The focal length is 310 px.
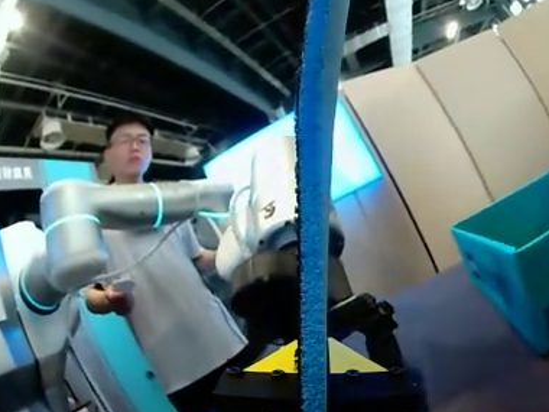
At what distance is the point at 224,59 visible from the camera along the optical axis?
500.9 cm

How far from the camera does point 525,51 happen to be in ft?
4.930

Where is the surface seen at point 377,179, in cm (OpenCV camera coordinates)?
(62.9, -16.6, 179.0)

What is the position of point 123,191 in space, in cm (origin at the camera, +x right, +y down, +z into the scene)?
(-31.8, -3.4, 58.3)

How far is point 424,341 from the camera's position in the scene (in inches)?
17.47

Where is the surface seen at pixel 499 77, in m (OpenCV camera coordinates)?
(1.610, -1.010, 1.657)

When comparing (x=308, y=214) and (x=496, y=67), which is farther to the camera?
(x=496, y=67)

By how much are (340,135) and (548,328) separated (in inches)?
68.07

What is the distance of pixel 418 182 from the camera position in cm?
180.3

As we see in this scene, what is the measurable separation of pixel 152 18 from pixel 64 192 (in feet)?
14.314

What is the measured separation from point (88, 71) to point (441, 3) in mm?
6583

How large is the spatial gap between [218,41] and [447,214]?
4.501 meters

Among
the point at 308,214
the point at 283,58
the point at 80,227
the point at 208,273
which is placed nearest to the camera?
the point at 308,214

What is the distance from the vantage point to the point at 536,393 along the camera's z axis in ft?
0.560

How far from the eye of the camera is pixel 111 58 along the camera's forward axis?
371.0 centimetres

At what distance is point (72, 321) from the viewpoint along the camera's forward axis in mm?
597

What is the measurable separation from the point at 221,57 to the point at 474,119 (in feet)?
14.579

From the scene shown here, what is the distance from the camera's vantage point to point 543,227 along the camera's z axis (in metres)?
0.481

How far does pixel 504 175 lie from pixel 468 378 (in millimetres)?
2021

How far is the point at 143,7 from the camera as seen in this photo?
130.67 inches

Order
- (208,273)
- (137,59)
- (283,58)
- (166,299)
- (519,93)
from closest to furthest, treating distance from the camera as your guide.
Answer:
(166,299)
(208,273)
(519,93)
(137,59)
(283,58)

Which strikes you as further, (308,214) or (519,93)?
(519,93)

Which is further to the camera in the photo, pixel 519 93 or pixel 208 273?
pixel 519 93
